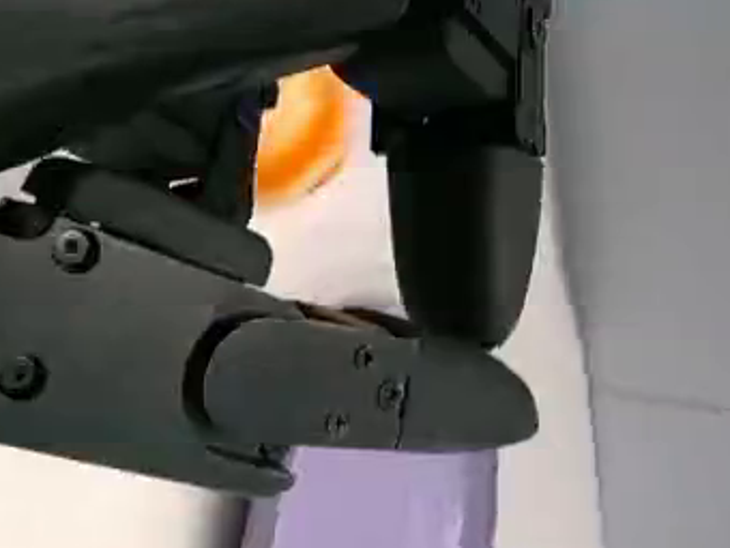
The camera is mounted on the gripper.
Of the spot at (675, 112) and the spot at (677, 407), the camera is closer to the spot at (675, 112).
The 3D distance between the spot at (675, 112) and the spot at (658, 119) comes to 0.5 inches.
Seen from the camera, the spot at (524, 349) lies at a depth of 20.0 inches.
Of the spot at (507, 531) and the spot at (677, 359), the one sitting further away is the spot at (677, 359).
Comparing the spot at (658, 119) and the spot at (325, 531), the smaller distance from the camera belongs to the spot at (325, 531).
